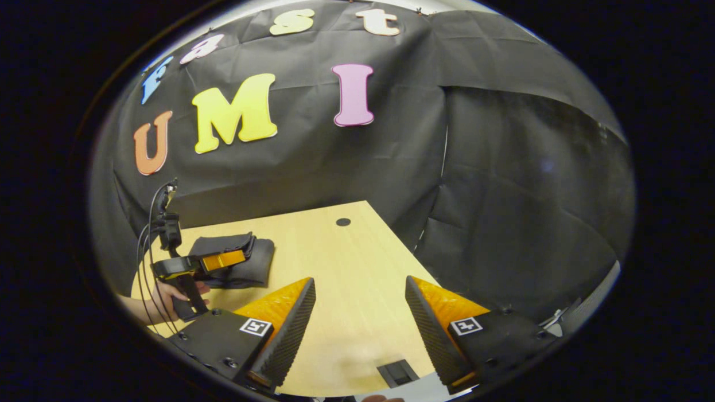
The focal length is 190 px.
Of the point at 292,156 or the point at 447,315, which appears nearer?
the point at 447,315

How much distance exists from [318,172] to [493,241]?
823 millimetres

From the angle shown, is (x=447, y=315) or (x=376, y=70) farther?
(x=376, y=70)

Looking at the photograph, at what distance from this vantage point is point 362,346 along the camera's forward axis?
0.228m

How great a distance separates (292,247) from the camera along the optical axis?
515 millimetres

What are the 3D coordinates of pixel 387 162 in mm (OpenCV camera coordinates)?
(126, -186, 749)

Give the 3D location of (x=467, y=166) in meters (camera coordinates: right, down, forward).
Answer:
(0.475, -0.175, 0.680)

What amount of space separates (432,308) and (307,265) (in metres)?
0.417

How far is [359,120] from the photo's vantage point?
24.17 inches

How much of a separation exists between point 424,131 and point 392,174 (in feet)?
0.855

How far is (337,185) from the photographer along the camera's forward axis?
0.734 metres

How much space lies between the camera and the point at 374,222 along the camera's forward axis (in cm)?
63.6

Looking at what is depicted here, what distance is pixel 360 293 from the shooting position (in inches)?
13.93

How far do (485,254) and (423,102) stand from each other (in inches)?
33.01

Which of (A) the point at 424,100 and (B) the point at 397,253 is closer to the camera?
(B) the point at 397,253

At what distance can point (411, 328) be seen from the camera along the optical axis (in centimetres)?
25.4

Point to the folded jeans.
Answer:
(245, 265)

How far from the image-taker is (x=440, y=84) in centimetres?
60.0
